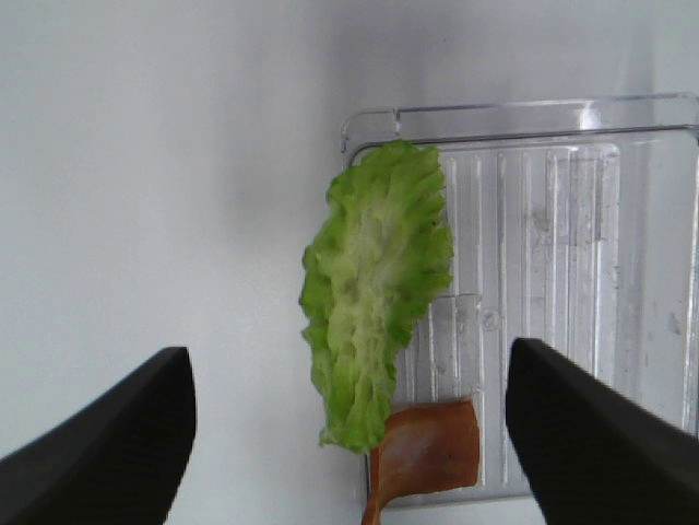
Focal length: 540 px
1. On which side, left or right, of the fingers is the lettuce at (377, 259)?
right
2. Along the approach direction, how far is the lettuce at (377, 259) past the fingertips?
9 cm
